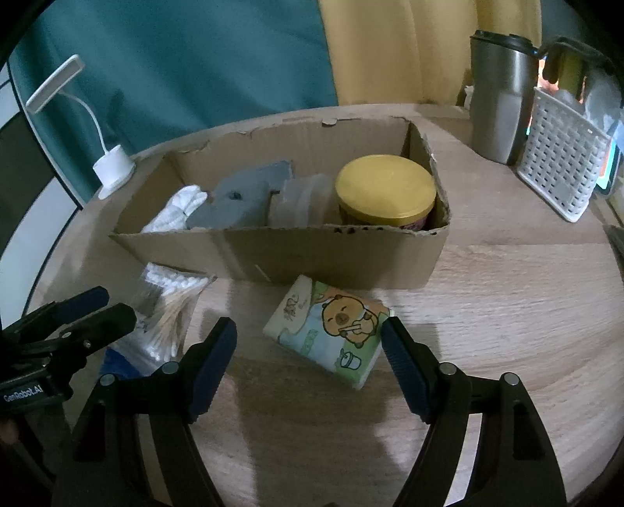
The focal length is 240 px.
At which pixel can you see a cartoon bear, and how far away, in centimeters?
[328, 326], 12.3 centimeters

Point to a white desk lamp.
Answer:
(111,168)

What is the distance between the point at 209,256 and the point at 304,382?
10.0 cm

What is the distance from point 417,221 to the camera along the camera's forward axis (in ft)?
0.356

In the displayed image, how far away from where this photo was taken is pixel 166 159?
0.219 metres

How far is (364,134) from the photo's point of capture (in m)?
0.179

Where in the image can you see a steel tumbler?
(501, 101)

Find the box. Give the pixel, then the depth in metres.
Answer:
[324, 254], 0.126 metres

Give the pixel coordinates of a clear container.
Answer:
(300,199)

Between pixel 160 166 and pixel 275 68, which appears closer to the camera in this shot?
pixel 160 166

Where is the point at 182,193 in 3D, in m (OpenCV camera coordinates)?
(-0.129, -0.062, 0.215)

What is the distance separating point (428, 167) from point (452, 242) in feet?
0.232

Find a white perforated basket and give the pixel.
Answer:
(562, 168)

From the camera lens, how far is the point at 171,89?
0.353 m

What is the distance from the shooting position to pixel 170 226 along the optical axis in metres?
0.193

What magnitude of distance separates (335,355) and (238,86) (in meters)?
0.474

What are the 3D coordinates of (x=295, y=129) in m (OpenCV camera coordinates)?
(-0.011, -0.108, 0.187)

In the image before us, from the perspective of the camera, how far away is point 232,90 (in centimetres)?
37.2

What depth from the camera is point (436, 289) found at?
0.480ft

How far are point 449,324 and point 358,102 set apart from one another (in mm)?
415

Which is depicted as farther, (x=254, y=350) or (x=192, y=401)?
(x=254, y=350)

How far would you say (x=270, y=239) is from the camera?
0.397ft

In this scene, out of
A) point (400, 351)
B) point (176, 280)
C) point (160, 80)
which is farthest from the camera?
point (160, 80)
